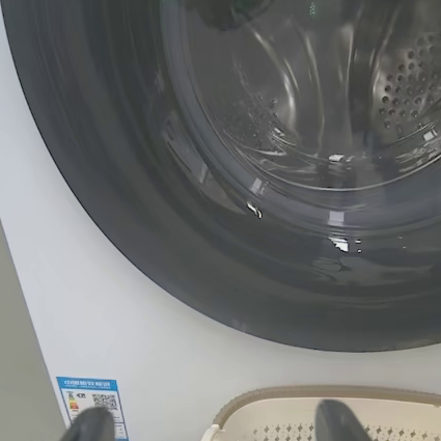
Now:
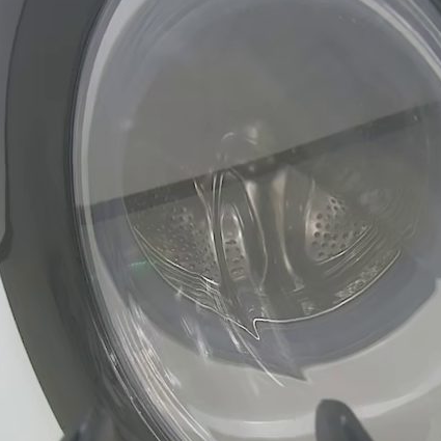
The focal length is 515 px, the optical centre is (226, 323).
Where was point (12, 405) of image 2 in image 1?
[54, 278]
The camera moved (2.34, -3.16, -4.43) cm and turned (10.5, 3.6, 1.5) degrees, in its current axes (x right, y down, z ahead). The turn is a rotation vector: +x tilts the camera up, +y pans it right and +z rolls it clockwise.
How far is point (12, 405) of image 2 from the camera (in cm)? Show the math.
Same point in image 1: (54, 278)
Lens distortion: small
Corrected for the turn = (54, 278) rotated by (-10.5, -3.6, -1.5) degrees = (17, 378)
Disparity in y = 378 − 405 = -27 px
Pixels from centre = 378 − 323 = 55 px
Depth = (focal length × move down − pixels from centre × move ahead) / disparity = (515 × (-3.16) − 55 × (-4.43)) / (-27) = (-1627.4 − (-243.65)) / (-27) = -1383.75 / (-27) = 51.2 cm
